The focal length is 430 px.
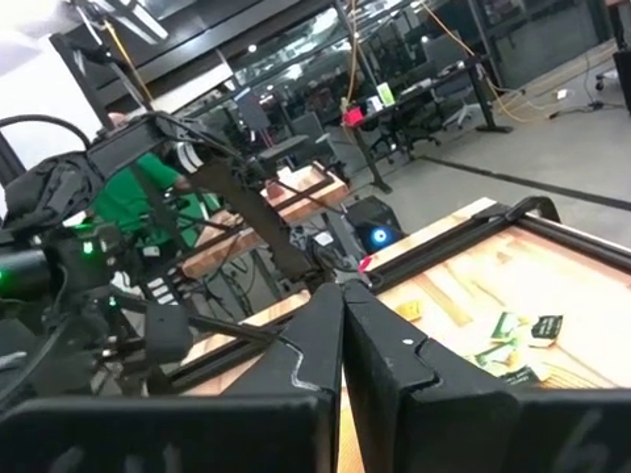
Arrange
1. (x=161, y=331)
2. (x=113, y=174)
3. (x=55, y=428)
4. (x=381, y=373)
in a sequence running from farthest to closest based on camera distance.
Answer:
(x=113, y=174) > (x=161, y=331) > (x=381, y=373) > (x=55, y=428)

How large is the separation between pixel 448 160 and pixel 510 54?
1.600 m

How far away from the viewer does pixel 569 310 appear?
528 millimetres

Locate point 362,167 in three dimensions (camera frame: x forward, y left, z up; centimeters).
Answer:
(507.5, -55.0, 81.7)

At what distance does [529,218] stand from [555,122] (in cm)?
379.1

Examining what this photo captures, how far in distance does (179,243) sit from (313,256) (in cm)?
130.4

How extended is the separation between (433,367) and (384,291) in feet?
2.436

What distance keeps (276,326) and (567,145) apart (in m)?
3.329

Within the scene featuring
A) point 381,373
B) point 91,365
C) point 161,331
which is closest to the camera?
point 381,373

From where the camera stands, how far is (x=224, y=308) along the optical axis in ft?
6.375

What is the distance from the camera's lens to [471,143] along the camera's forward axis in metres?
4.615

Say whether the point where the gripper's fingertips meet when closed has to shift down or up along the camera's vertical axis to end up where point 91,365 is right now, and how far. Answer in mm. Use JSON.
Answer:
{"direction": "down", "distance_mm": 96}

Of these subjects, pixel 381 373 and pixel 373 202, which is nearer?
pixel 381 373

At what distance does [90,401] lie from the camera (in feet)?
0.115

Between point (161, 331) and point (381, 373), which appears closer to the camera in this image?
point (381, 373)

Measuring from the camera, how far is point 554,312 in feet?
1.767

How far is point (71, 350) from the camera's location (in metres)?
0.362

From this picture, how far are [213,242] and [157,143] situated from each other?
134.4cm

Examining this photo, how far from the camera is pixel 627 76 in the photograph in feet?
10.126

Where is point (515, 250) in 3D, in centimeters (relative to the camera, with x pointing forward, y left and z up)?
(70.8, -32.9, -2.2)

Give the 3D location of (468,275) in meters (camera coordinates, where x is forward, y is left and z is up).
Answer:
(0.711, -0.252, -0.064)

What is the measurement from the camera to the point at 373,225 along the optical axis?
230.6 cm

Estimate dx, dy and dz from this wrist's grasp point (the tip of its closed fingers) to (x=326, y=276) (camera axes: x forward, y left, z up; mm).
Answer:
(678, -12, -55)

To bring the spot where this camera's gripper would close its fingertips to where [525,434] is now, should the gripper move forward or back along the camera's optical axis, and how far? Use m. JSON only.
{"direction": "back", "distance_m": 0.073}

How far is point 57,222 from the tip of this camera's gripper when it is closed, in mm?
363

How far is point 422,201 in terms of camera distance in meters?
3.706

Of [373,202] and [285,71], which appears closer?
[373,202]
